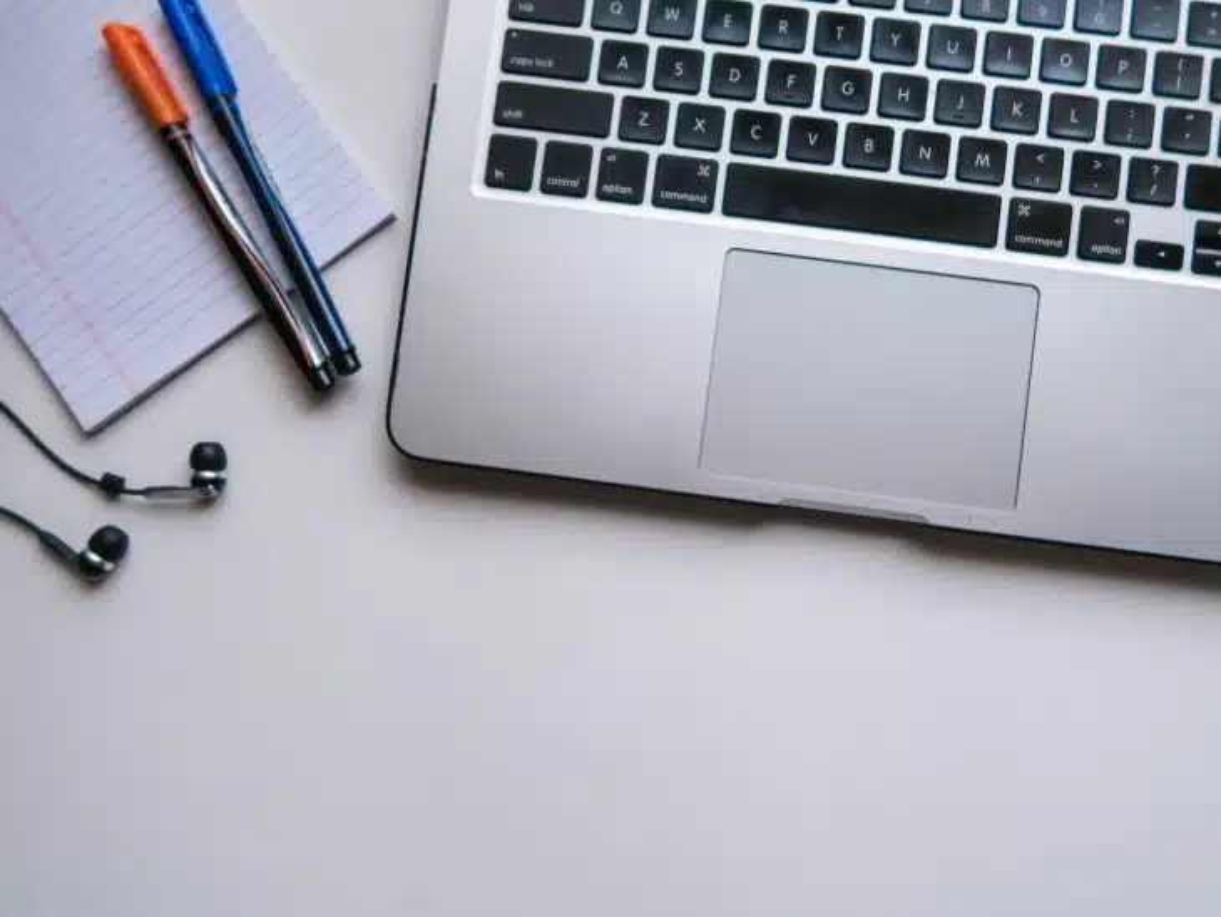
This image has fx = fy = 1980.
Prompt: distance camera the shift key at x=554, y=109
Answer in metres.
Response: 0.66

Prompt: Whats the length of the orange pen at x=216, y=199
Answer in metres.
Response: 0.15

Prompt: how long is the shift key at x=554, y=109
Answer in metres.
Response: 0.04

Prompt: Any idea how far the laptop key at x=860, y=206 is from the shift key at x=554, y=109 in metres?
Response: 0.11

